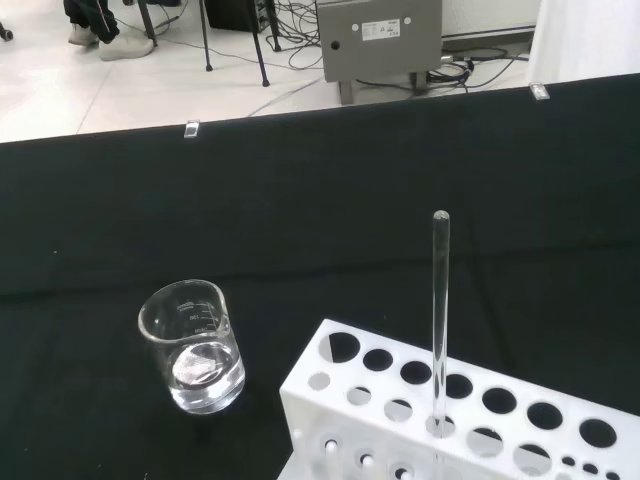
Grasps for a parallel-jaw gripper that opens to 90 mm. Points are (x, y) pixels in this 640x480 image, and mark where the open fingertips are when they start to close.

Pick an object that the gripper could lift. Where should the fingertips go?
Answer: [[136, 354], [242, 313]]

